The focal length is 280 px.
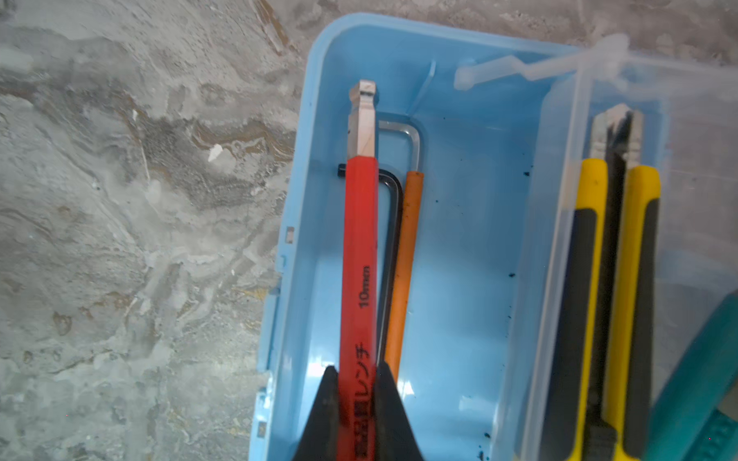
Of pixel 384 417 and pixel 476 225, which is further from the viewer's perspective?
pixel 476 225

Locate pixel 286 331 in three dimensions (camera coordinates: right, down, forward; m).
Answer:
(-0.037, 0.041, 0.119)

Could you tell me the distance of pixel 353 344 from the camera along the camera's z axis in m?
0.083

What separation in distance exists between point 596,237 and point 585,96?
0.157ft

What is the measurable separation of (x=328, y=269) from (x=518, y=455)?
0.127 m

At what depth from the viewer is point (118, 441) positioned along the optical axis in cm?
18.2

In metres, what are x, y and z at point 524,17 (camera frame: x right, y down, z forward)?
(0.106, -0.137, 0.194)

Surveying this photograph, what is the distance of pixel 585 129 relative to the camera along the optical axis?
0.366 ft

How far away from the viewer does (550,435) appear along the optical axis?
0.103m

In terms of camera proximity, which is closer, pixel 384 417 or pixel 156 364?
pixel 384 417

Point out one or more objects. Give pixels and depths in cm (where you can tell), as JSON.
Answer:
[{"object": "clear plastic lid", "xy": [698, 152]}, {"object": "light blue rectangular plastic box", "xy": [463, 246], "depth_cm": 19.2}, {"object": "teal utility knife", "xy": [706, 366]}, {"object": "thin black hex key", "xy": [393, 203], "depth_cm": 18.5}, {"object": "red-sleeved hex key", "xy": [359, 238], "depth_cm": 8.8}, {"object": "orange-sleeved hex key", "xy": [407, 260], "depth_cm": 18.3}]

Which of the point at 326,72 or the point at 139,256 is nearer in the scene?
the point at 326,72

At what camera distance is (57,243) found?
0.581 ft

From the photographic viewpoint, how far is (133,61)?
0.584 ft

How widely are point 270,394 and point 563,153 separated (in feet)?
0.493

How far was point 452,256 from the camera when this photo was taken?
19.2cm

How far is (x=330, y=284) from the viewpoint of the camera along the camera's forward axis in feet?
0.612

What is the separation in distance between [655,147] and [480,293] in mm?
111
